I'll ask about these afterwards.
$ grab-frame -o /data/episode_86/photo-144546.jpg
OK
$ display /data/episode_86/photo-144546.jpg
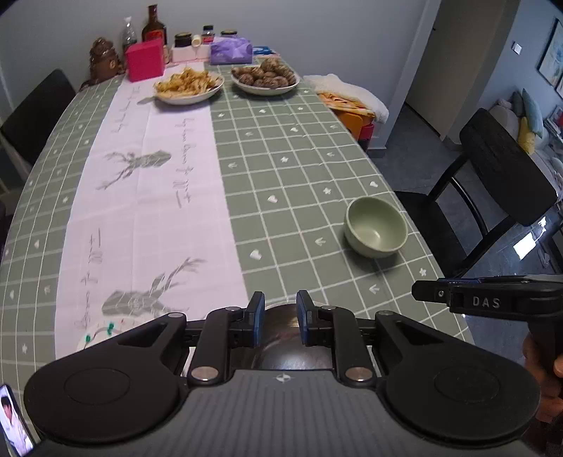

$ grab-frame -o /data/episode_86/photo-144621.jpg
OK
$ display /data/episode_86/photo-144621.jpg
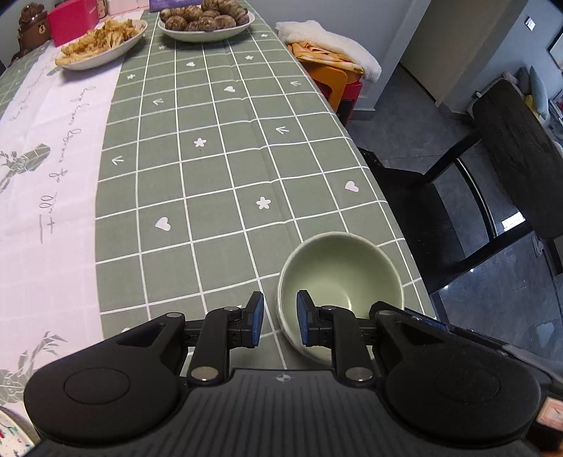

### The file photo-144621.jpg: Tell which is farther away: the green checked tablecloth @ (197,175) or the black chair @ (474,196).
The black chair

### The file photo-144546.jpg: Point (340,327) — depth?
Approximately 9 cm

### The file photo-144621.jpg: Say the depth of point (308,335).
Approximately 10 cm

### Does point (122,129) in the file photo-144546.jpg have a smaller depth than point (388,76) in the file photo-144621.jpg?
Yes

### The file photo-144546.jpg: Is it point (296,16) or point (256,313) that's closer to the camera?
Point (256,313)

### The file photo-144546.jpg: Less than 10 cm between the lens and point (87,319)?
No

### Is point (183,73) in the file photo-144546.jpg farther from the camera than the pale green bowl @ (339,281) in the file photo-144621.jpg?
Yes

